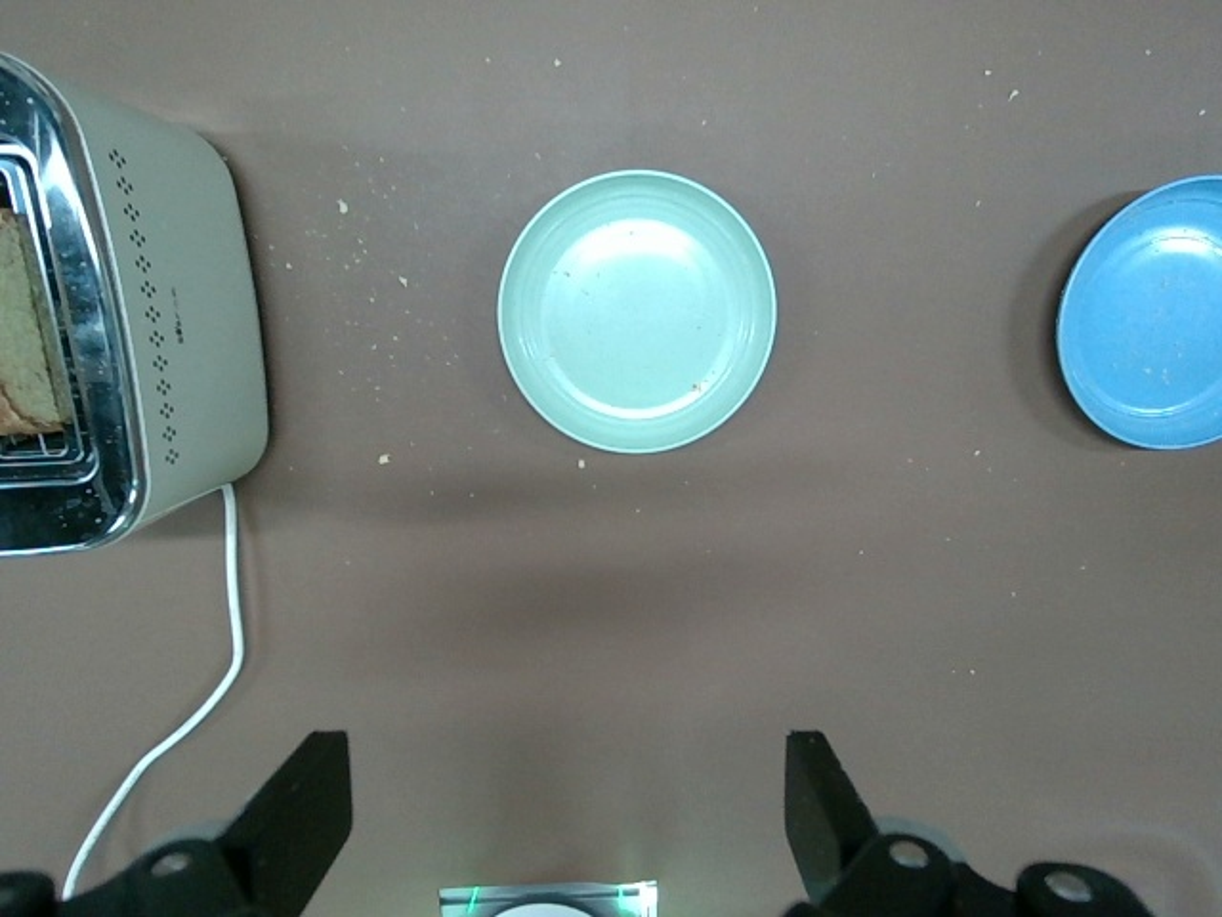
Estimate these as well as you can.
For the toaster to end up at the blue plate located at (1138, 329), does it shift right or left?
right
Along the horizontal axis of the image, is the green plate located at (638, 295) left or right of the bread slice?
right
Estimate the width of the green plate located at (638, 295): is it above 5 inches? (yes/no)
yes
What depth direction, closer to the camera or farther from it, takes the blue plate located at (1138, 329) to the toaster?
closer
